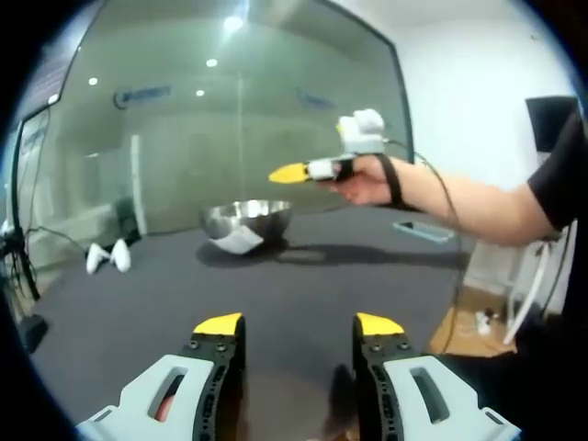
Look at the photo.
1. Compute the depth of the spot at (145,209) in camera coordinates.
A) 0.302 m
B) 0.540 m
B) 0.540 m
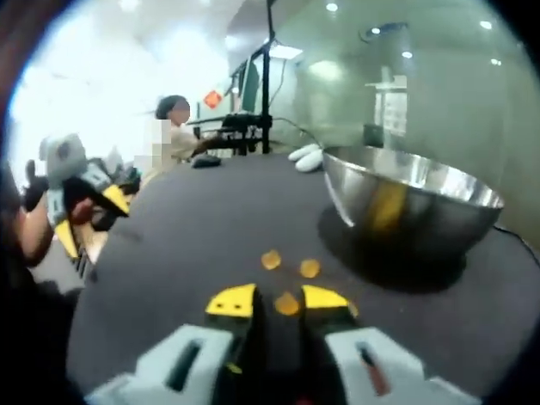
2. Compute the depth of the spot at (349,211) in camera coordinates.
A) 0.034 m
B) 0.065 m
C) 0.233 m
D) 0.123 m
D) 0.123 m
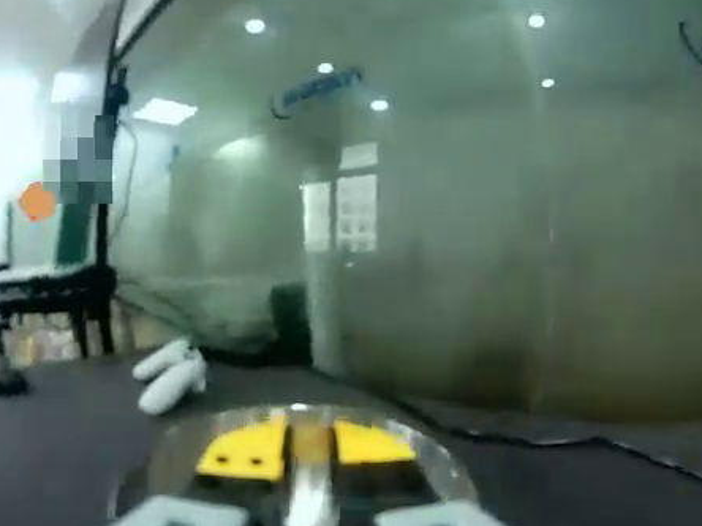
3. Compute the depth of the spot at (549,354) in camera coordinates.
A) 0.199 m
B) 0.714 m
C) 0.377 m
C) 0.377 m
